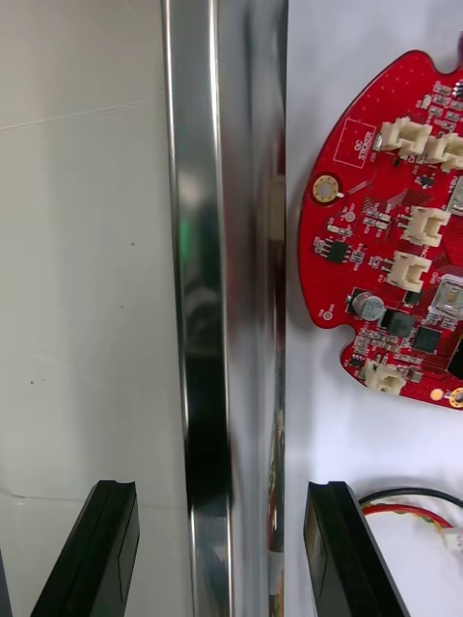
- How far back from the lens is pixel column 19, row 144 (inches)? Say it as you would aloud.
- Four inches
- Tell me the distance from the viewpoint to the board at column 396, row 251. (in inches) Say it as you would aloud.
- Four inches
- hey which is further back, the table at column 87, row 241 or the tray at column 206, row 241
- The table
